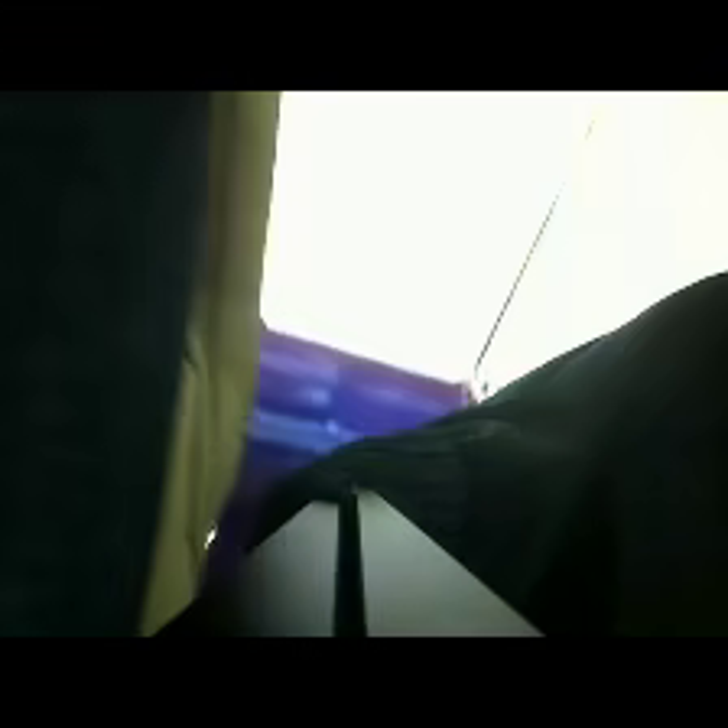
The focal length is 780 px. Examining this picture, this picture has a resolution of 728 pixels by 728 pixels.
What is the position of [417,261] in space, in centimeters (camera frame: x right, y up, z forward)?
(16.0, 23.6, 159.9)

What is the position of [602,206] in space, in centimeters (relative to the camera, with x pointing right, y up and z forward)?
(45.8, 29.7, 135.7)

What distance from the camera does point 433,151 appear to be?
1.487 metres

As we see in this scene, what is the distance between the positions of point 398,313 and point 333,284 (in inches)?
6.10

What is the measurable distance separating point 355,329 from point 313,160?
0.366m

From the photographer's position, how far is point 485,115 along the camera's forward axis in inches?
57.80

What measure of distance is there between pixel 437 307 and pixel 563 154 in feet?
1.282

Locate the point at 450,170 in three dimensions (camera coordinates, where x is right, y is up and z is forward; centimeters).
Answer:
(21.4, 39.9, 150.9)

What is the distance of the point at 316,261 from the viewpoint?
1.575 meters

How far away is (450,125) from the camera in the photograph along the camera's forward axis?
1.469 m

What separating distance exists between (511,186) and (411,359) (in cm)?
41.4

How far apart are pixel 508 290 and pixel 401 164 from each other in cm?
36.7

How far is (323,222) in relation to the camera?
153.5 centimetres

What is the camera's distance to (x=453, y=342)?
169.3cm

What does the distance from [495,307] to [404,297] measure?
0.200m

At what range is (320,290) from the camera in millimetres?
1605

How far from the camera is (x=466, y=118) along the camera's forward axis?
146.6 centimetres

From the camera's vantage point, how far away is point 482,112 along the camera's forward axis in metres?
1.465
